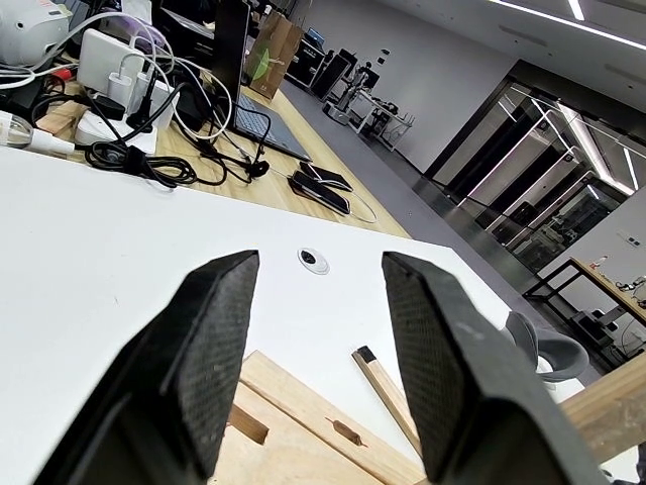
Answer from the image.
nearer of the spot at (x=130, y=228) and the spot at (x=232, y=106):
spot at (x=130, y=228)
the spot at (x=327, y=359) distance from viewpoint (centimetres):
34.3
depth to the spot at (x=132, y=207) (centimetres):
35.2
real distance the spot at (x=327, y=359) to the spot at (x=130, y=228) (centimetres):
25.6
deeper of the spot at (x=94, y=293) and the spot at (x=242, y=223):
spot at (x=242, y=223)
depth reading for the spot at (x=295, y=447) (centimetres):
22.7
